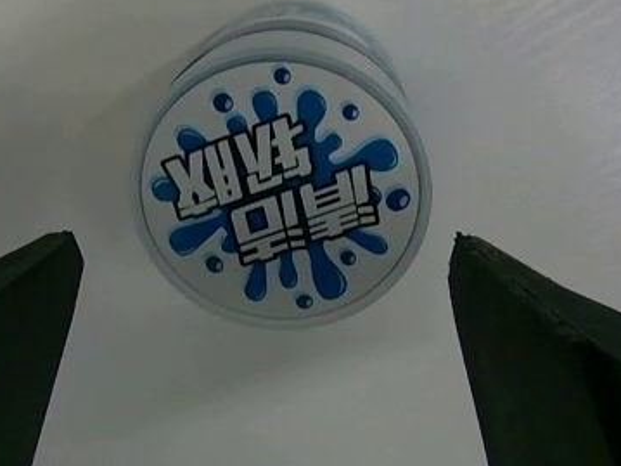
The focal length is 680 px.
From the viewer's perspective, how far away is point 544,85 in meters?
0.198

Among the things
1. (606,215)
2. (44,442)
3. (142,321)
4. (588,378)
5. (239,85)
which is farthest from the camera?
(44,442)

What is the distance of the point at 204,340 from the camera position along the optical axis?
239 millimetres

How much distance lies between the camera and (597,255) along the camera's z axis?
221 mm

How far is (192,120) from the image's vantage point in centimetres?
13.5

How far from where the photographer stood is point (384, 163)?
13.8 cm

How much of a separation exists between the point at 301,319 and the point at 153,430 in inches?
5.06

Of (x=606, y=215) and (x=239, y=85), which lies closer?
(x=239, y=85)

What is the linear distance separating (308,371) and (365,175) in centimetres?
12.1

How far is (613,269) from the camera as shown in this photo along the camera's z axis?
0.223 meters

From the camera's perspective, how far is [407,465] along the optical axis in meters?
0.260

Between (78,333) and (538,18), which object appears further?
(78,333)

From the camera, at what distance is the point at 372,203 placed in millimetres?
142

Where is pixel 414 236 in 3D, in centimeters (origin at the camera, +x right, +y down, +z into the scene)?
(2.2, 0.1, 14.6)

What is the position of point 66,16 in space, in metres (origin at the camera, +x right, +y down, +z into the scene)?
(-0.072, -0.064, 0.193)

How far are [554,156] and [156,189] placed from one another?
4.96 inches

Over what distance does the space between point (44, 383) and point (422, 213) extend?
3.26 inches

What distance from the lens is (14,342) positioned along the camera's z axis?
117mm

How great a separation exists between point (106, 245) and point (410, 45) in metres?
0.117

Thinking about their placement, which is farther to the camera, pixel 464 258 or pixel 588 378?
pixel 464 258

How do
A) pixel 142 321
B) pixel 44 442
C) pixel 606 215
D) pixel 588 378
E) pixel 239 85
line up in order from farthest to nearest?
pixel 44 442 > pixel 142 321 > pixel 606 215 > pixel 239 85 > pixel 588 378

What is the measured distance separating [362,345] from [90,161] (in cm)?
11.0

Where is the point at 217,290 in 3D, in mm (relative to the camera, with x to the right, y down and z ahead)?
(-21, 12, 152)
